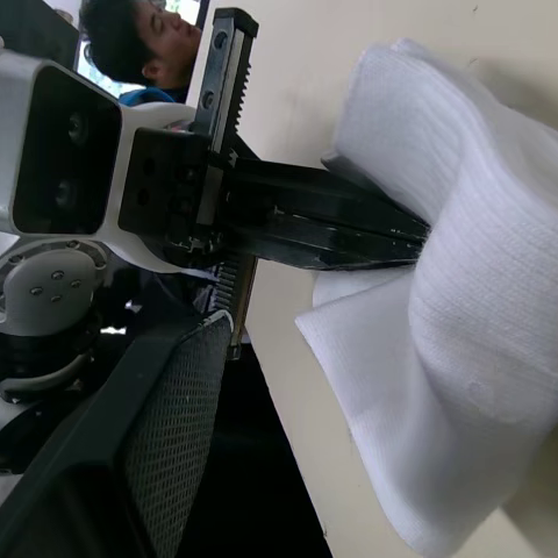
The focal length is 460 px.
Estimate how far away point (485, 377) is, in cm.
7.6
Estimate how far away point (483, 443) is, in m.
0.08
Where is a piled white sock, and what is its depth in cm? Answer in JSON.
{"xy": [456, 357], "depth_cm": 7.7}
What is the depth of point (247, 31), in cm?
14.7
